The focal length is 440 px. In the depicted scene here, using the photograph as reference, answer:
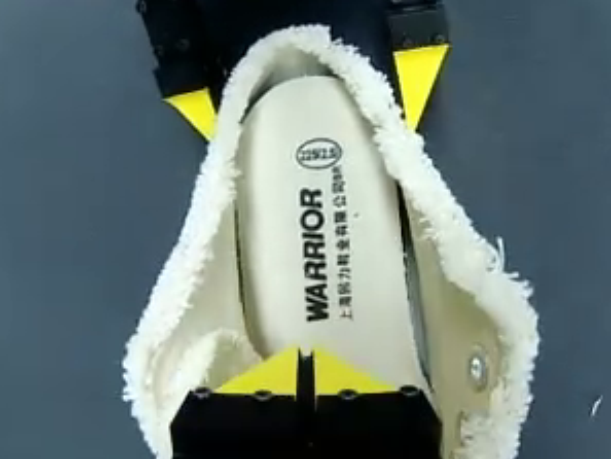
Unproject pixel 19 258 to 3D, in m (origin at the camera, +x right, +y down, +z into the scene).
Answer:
(-0.175, 0.021, 0.225)

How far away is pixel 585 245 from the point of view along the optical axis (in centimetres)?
16.1

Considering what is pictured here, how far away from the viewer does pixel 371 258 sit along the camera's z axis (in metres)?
0.150

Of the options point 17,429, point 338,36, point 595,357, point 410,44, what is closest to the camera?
point 410,44

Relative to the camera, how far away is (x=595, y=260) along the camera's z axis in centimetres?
15.9

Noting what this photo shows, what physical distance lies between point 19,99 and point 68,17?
0.065 m

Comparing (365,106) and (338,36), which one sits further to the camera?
(338,36)

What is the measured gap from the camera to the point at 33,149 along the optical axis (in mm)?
229

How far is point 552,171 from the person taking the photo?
16.6 centimetres

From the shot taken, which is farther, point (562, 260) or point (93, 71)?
point (93, 71)

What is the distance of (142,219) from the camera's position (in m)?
0.206

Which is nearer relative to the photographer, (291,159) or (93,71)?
(291,159)

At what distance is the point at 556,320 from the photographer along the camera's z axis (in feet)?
0.530

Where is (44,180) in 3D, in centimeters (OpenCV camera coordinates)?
(-15.5, -2.7, 22.4)

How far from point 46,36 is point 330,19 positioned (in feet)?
0.648

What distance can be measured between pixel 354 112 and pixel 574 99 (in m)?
0.106

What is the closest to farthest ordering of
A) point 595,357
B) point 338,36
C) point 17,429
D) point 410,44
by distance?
point 410,44 → point 595,357 → point 338,36 → point 17,429

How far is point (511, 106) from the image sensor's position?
0.172 meters

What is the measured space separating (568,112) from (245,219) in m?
0.149

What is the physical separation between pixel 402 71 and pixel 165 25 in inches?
3.68

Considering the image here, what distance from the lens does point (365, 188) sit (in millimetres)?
158

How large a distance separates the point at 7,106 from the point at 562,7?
34.4 centimetres

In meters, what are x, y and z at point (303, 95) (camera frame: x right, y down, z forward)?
(-0.001, -0.052, 0.164)
